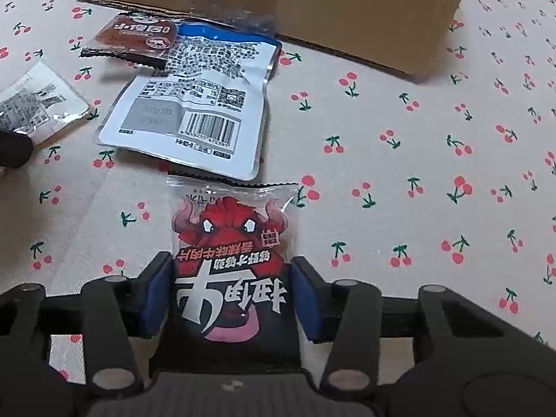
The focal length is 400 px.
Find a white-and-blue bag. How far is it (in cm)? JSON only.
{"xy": [198, 104], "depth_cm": 19.5}
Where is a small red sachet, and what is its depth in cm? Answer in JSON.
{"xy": [134, 40], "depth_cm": 21.4}
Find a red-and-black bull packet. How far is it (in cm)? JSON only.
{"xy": [233, 259], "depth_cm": 13.9}
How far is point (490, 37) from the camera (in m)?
0.260
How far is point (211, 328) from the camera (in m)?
0.125
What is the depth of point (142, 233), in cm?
17.5
